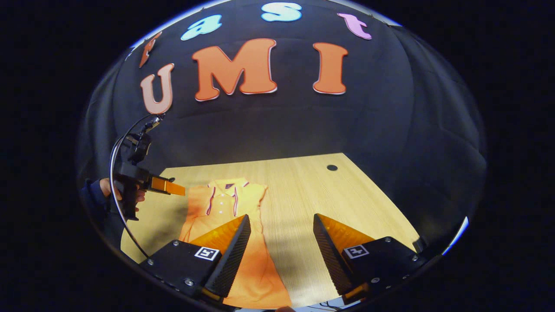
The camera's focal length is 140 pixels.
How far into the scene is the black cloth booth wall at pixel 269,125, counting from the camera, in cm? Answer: About 59.4 centimeters.
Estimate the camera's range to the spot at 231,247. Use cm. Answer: About 8.0 centimeters.
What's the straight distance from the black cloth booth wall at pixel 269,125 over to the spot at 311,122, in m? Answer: About 0.193 meters.
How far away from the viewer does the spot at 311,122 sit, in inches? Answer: About 23.5 inches.
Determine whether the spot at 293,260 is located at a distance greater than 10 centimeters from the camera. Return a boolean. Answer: True
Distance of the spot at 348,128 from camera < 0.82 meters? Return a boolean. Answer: True
